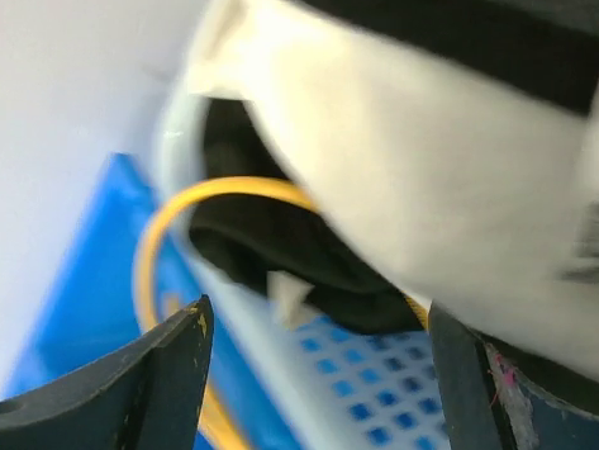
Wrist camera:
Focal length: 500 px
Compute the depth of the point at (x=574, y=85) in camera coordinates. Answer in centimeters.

Estimated at 6.2 centimeters.

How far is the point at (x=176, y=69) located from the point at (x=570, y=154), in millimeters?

My estimate is 267 millimeters.

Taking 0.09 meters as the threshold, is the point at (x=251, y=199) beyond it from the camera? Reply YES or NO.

YES.

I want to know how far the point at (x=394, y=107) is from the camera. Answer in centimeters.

The point at (x=394, y=107) sits about 8.8 centimeters away.

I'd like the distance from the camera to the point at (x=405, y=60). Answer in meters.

The camera is 0.083 meters from the point at (x=405, y=60).

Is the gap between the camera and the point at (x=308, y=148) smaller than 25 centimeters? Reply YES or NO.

YES.

